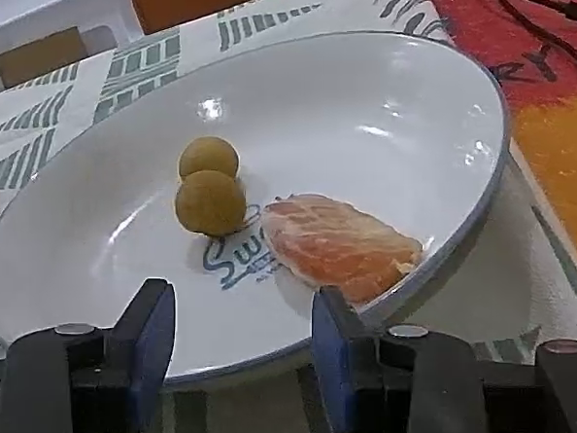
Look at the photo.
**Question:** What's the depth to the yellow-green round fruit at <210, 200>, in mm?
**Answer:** 285 millimeters.

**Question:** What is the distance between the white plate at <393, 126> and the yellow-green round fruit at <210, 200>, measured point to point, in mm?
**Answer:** 80 millimeters.

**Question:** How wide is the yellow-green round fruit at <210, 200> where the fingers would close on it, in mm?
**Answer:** 28 millimeters.

